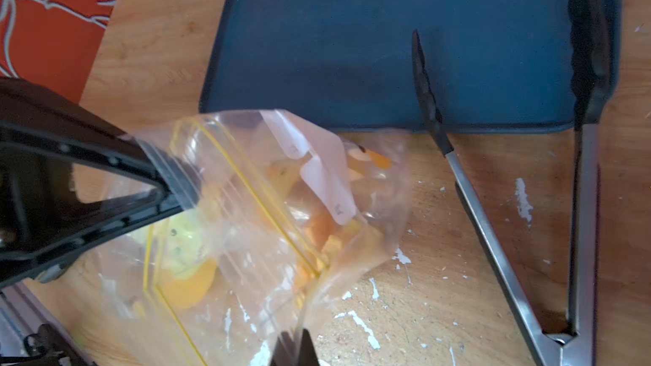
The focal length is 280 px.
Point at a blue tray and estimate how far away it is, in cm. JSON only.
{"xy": [310, 52], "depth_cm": 31.2}
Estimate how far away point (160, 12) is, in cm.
50.1
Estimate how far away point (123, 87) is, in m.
0.501
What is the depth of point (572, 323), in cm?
16.3
